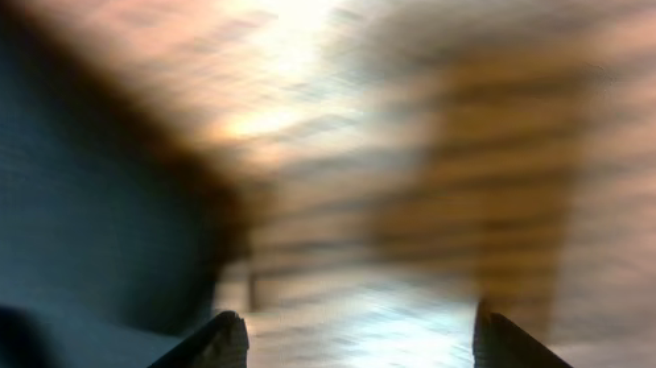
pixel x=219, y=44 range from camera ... 8.7cm.
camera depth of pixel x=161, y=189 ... 9.5cm.
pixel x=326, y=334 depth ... 10.3cm.
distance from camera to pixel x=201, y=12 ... 8.6cm.
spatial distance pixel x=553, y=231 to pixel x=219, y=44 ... 7.7cm.
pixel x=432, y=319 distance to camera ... 9.5cm.
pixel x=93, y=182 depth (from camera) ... 9.5cm.
